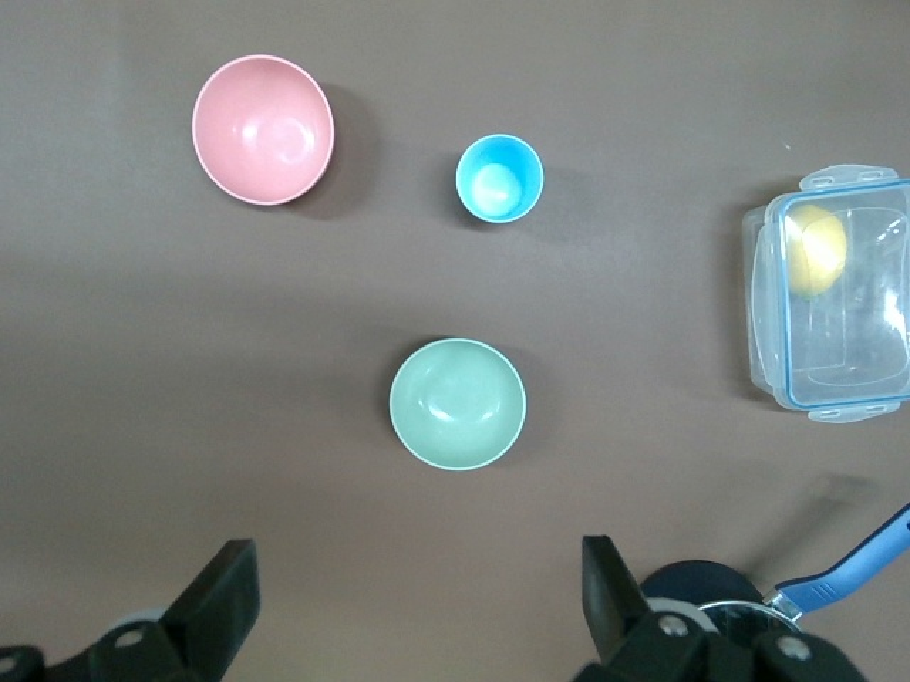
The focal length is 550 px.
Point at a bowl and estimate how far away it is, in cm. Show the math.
Location: (263, 127)
Opposite edges: (263, 54), (263, 203)
Apparent size = 203 - 54 = 149 px
Real size: about 13.7 cm
Depth = focal length * real size / apparent size = 550 * 13.7 / 149 = 50.6 cm
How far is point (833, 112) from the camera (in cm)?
53.5
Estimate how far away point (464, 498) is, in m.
0.611
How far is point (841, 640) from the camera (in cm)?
61.3
